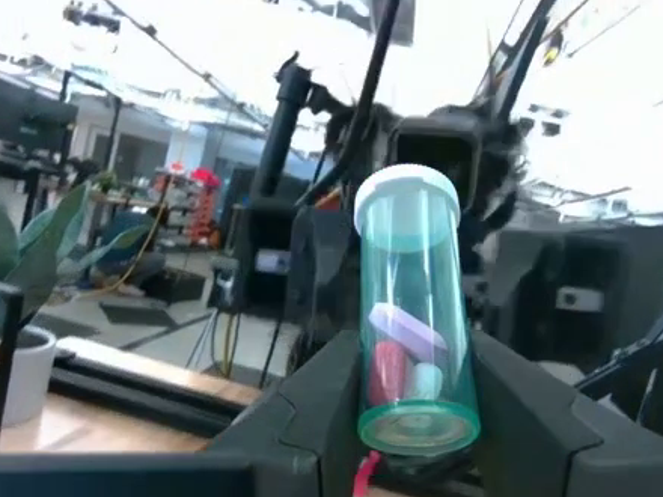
To fit around the vial at (x=418, y=398), the fingers should spread 0.9 inches.
The depth of the white cap at (x=395, y=179) is 4.9 inches.
